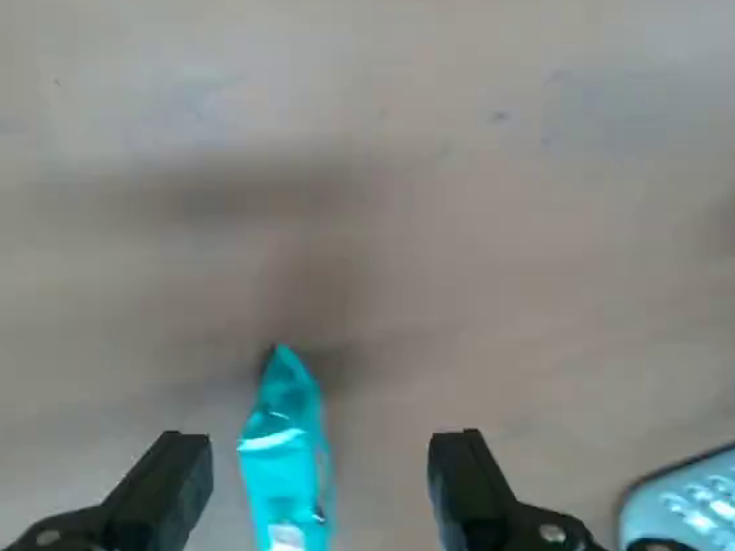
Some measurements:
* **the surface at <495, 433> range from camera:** 319 mm.
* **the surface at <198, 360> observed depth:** 255 mm.
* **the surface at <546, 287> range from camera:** 301 mm.
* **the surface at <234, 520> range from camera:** 284 mm.
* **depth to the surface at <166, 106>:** 221 mm.
